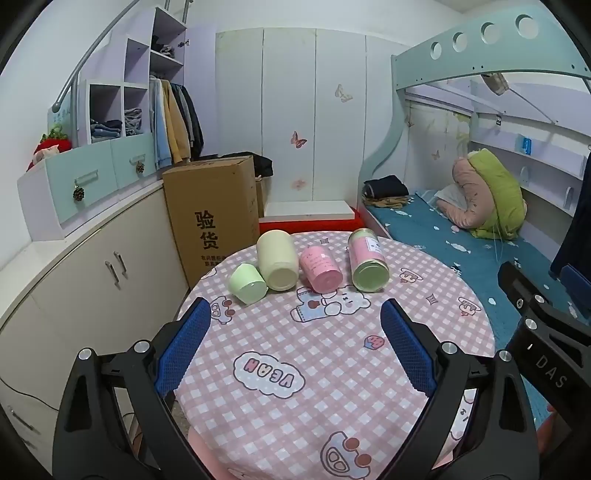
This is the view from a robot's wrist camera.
**When the cardboard box seen at (x=210, y=195) is moved to the pink cup seen at (x=321, y=268), does it go right or left in the photo?
Options: right | left**
right

**From this view, does the pink cup seen at (x=321, y=268) appear narrower than 0.034 m?
Options: Yes | No**
No

**in terms of distance from the camera, is the green cup seen at (x=247, y=284) farther or closer than the cardboard box seen at (x=210, y=195)?
Options: farther | closer**
closer

**What should the robot do to move the pink cup seen at (x=321, y=268) to where the green cup seen at (x=247, y=284) is? Give the distances along the camera's left/right, up/down and forward/back.
Options: right: 0.120 m / up: 0.022 m / back: 0.025 m | left: 0.120 m / up: 0.022 m / back: 0.025 m | left: 0.120 m / down: 0.022 m / back: 0.025 m | right: 0.120 m / down: 0.022 m / back: 0.025 m**
left: 0.120 m / down: 0.022 m / back: 0.025 m

**vertically in the picture, does the green cup seen at (x=247, y=284) go down or up to reach the cardboard box seen at (x=210, y=195)?
Options: up | down**
up

